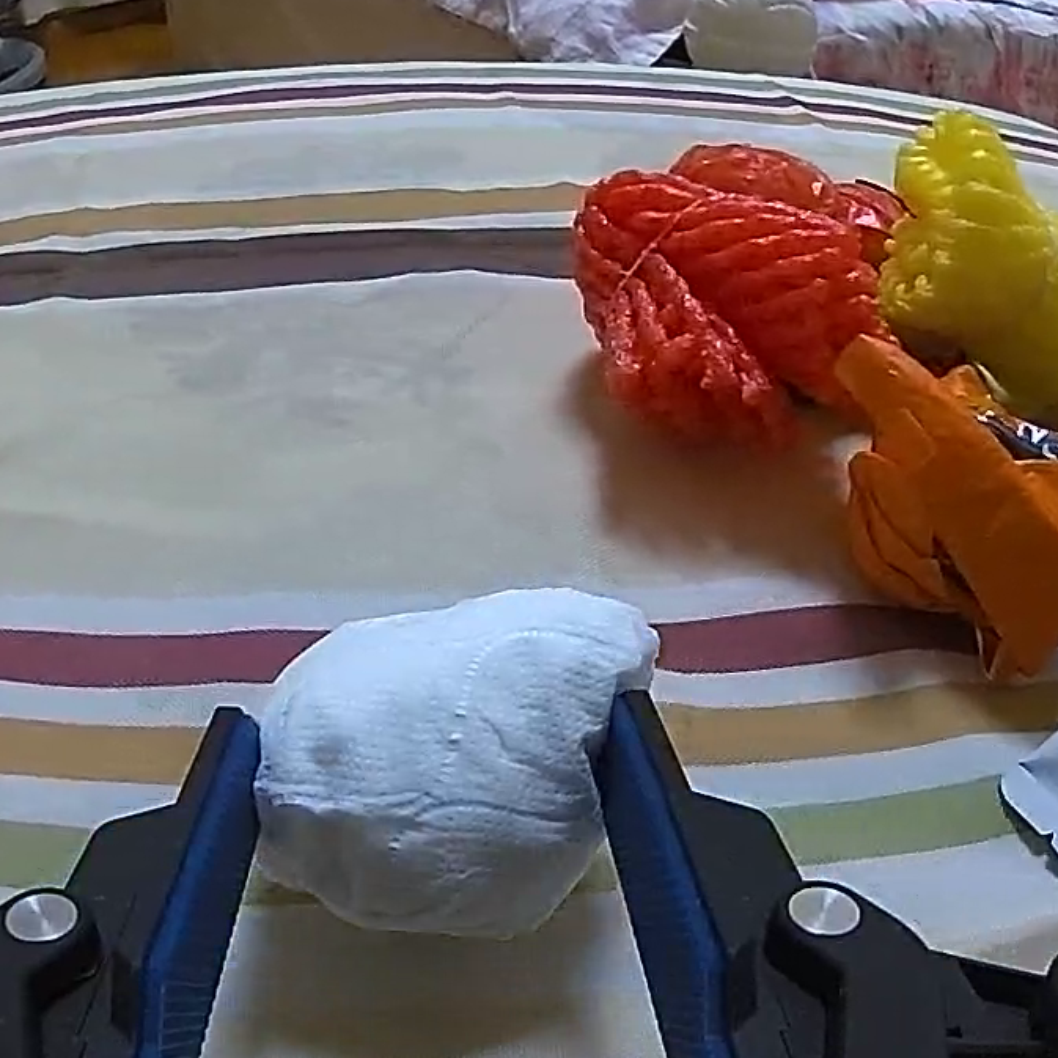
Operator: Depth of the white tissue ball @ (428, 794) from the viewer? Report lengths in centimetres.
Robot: 10.9 centimeters
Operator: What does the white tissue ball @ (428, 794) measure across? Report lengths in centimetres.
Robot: 4.0 centimeters
